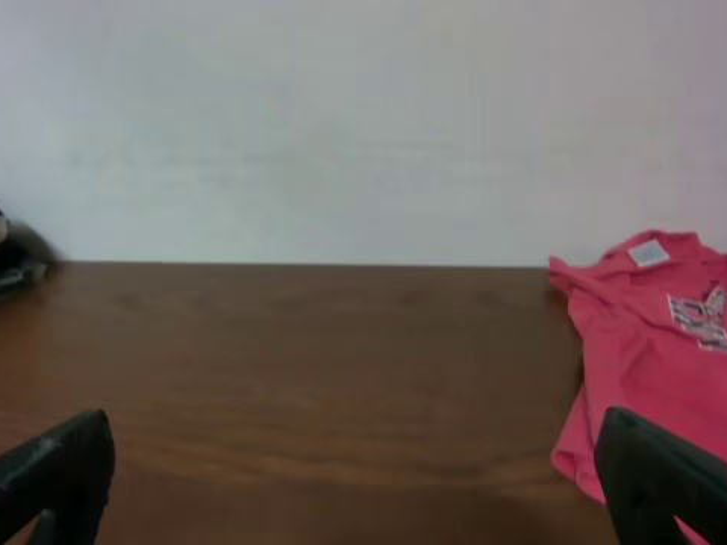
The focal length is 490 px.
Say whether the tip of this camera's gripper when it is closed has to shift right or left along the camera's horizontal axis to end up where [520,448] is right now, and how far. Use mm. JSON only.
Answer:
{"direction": "right", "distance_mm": 117}

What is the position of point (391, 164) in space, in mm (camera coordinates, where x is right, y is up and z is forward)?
(33, 129, 588)

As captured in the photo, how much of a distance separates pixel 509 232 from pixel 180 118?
0.424 metres

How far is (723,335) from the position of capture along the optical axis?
46.1cm

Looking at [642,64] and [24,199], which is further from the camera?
[24,199]

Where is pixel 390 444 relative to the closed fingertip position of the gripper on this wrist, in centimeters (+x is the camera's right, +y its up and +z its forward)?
(2.2, -9.3, 27.1)

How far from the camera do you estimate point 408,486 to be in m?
0.332

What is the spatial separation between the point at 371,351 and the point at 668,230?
15.81 inches

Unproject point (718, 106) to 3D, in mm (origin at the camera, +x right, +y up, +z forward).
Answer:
(382, 178, 532)

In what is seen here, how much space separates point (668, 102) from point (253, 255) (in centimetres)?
51.9

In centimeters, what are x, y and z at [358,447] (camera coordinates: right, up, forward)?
(-0.4, -13.0, 36.5)

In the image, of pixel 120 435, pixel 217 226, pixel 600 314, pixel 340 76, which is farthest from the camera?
pixel 217 226

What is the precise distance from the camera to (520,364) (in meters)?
0.452

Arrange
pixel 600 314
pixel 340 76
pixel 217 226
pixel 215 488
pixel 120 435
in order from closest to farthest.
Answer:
1. pixel 215 488
2. pixel 120 435
3. pixel 600 314
4. pixel 340 76
5. pixel 217 226

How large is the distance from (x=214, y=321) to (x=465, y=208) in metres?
0.325

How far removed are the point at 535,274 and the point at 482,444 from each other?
305 mm

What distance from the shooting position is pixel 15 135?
1.998ft

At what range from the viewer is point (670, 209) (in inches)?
23.10

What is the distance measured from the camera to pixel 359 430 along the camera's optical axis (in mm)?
380

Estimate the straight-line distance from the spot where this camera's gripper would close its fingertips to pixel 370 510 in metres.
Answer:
0.251

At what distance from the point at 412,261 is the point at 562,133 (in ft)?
0.757

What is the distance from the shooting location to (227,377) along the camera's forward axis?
0.440 meters

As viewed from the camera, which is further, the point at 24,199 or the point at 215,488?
the point at 24,199

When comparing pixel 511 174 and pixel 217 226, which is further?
pixel 217 226

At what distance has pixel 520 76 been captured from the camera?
535 mm

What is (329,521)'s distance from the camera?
30.9 centimetres

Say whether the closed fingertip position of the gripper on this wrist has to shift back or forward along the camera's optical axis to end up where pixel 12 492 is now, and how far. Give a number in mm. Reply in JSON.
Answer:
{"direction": "back", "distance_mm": 27}
